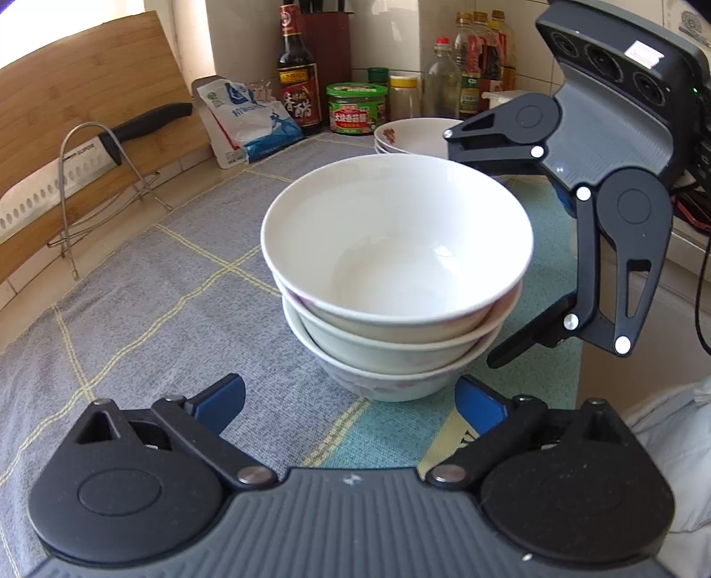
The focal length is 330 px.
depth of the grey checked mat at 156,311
Roughly 22.7 cm

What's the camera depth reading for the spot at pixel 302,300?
Roughly 10.6 cm

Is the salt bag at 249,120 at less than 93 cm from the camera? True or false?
True

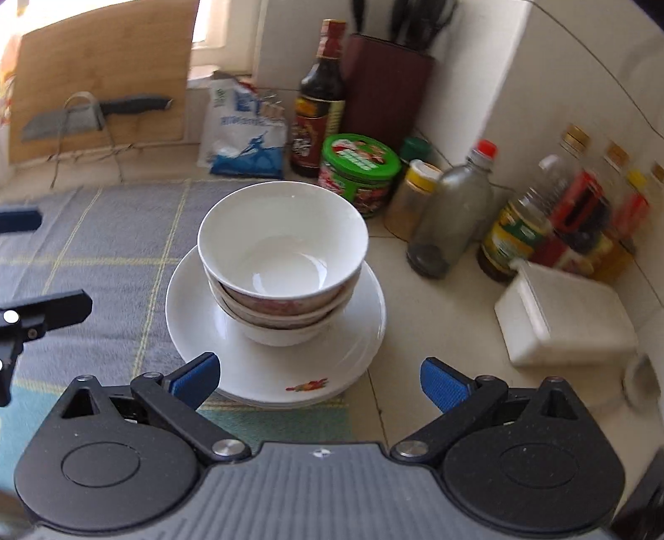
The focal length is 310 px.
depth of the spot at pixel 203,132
Roughly 43.6 cm

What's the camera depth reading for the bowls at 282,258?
Roughly 23.6 cm

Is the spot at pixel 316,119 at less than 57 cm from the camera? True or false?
True

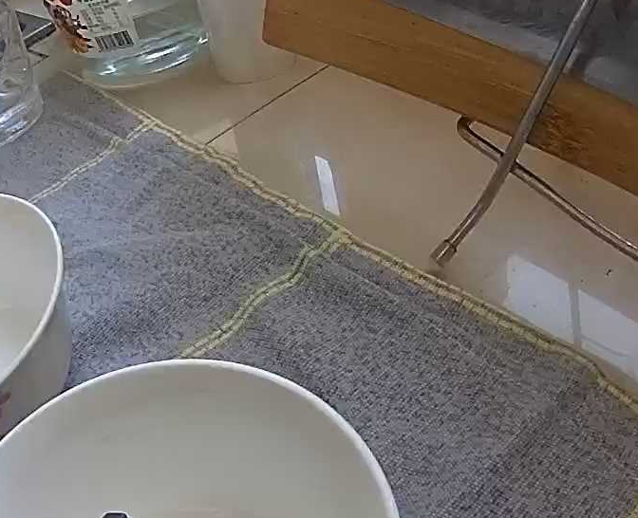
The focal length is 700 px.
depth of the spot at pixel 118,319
Roughly 26.6 cm

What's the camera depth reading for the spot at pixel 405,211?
Roughly 29.3 cm

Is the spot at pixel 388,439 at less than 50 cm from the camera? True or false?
True

